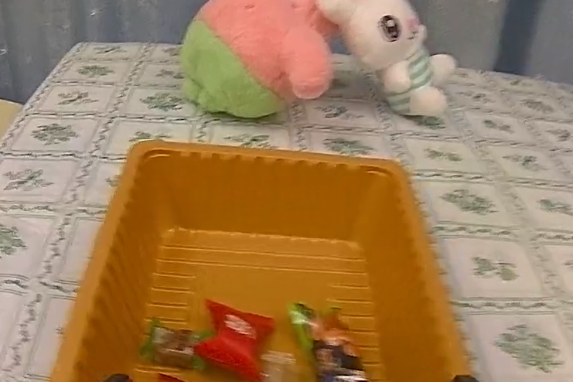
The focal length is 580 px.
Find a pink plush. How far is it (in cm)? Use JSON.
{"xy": [267, 52], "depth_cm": 54.0}
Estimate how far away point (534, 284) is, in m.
0.445
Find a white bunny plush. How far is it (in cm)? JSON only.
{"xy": [379, 24], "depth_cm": 57.7}
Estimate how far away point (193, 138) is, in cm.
56.6
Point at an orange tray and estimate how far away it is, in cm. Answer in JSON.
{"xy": [259, 230], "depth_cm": 45.6}
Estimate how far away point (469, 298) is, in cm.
42.6
